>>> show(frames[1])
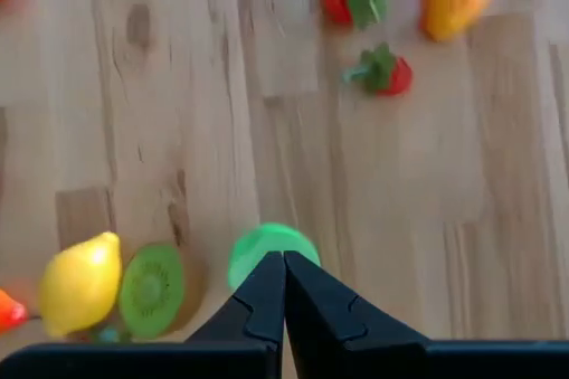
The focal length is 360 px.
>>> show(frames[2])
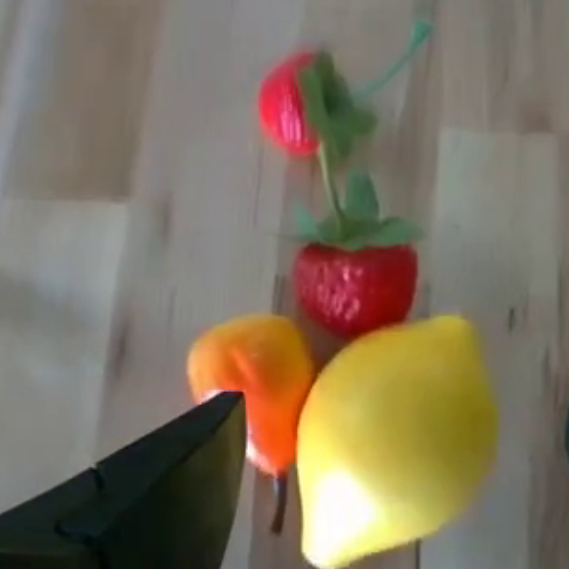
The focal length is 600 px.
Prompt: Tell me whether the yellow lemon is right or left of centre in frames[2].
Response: right

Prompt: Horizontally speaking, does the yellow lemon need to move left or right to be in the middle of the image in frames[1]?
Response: right

